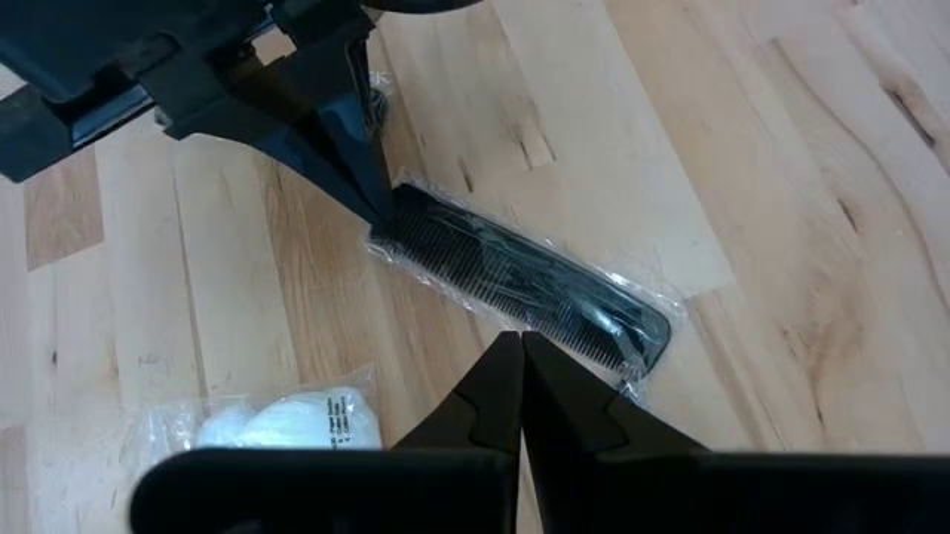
Query: how far from the dark comb at (506, 273) are the gripper tips right now
(Unit: centimeters) Roughly is fine. Write numbers in words.
Result: Nine centimetres
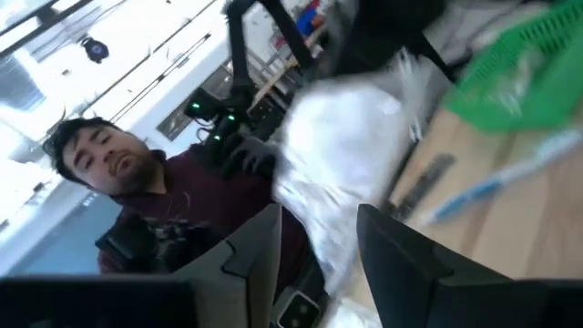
Query: how far from the green basket at (551, 33) are the gripper tips right now
(Unit: centimeters) Roughly is fine. Write numbers in words.
Result: Forty-one centimetres
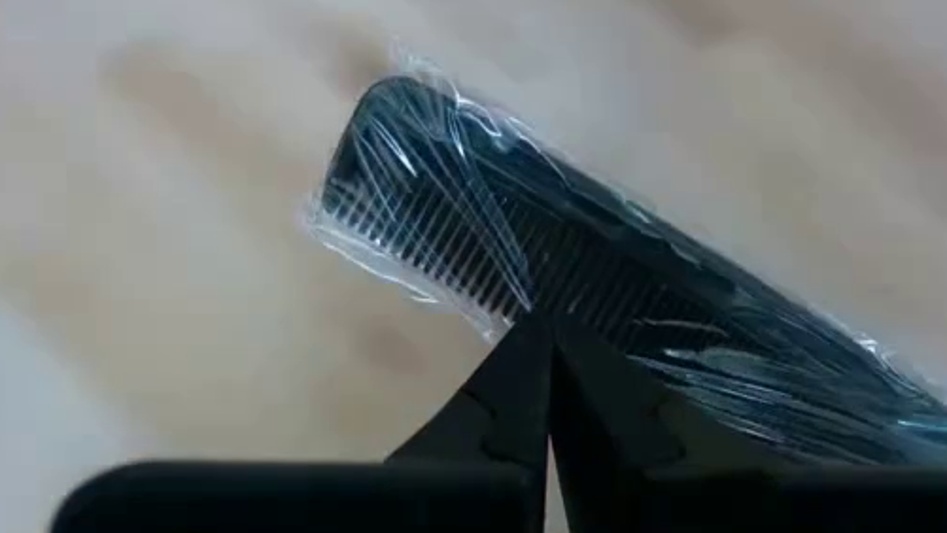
Query: how far from the dark comb at (448, 193) are the gripper tips right now
(Unit: centimeters) Roughly is fine. Write numbers in words.
Result: Three centimetres
